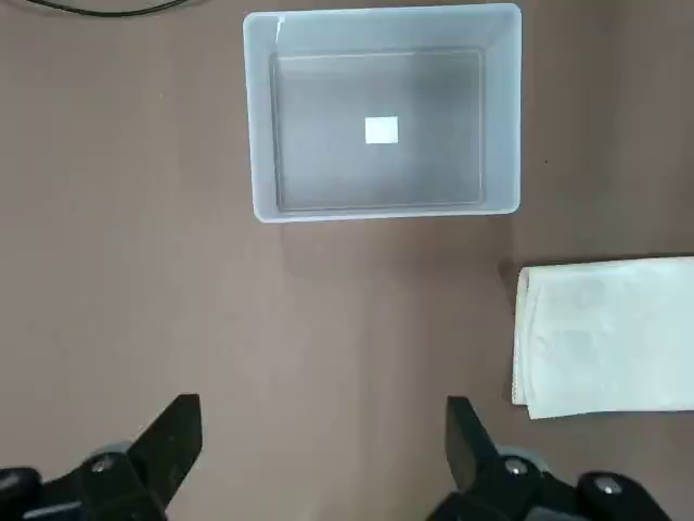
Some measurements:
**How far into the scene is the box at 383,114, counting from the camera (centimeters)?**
It's roughly 59.3 centimeters from the lens.

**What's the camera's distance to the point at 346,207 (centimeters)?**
The point at 346,207 sits about 60.8 centimeters away.

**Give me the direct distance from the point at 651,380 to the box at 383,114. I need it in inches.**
~21.9 inches

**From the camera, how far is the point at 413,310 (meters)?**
Depth: 0.625 meters.

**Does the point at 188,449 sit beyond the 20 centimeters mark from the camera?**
No.

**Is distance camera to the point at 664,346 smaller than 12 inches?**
No.

